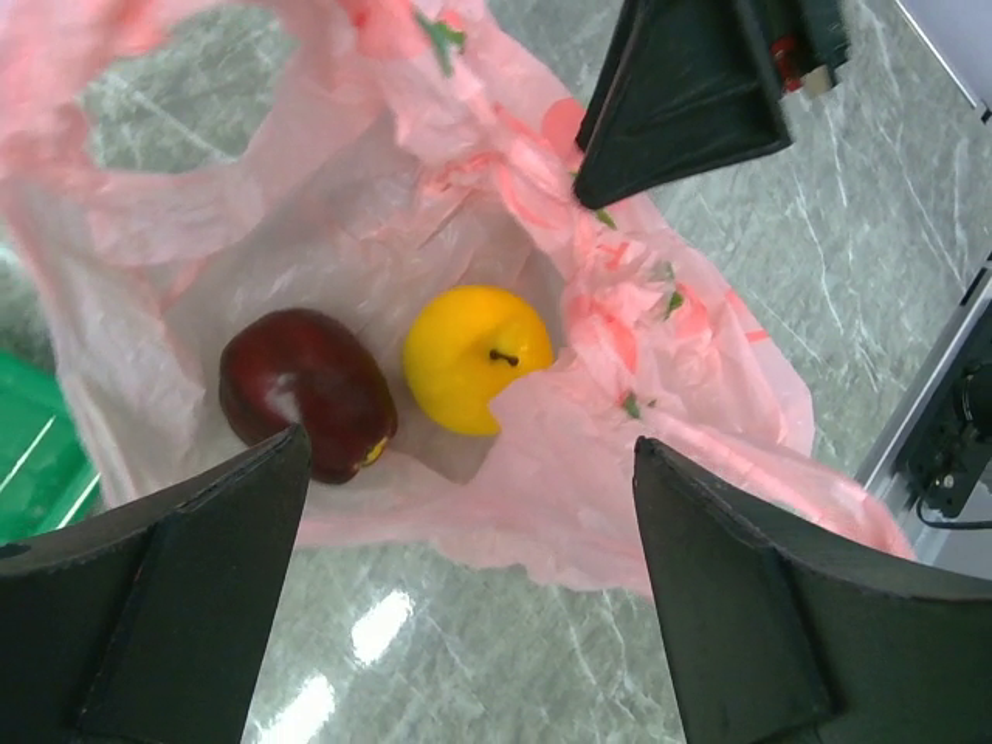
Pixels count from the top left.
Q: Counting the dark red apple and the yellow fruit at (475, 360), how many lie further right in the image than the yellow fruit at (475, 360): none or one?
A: None
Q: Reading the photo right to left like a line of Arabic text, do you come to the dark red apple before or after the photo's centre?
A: After
